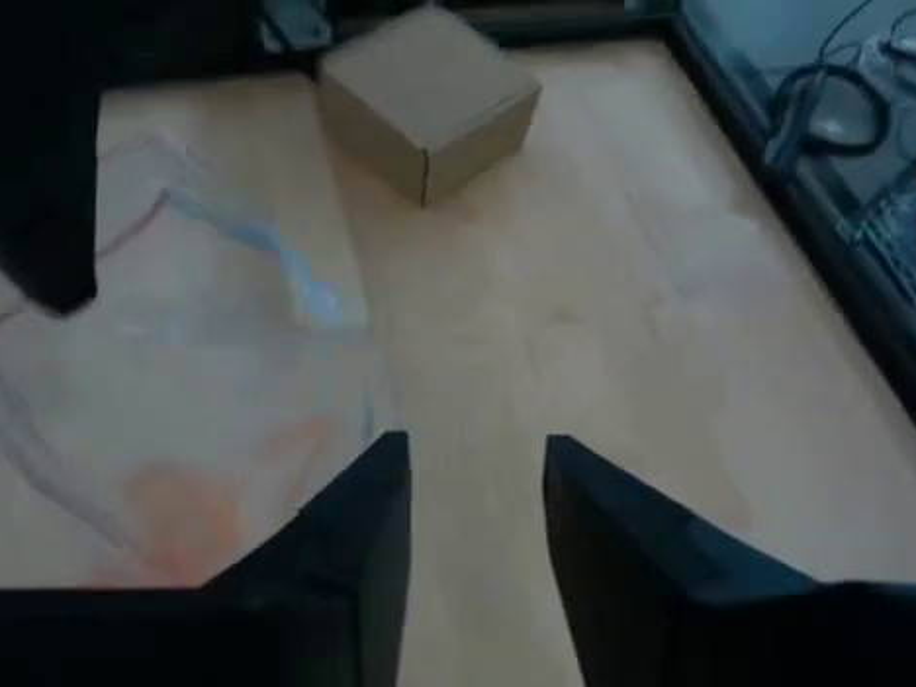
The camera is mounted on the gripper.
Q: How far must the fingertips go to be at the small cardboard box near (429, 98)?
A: Around 0.344m to the small cardboard box near (429, 98).
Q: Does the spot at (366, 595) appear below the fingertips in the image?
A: Yes.
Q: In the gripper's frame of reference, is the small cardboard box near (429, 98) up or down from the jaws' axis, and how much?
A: Go 0.066m up.
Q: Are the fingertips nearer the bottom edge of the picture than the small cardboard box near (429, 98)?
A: Yes.
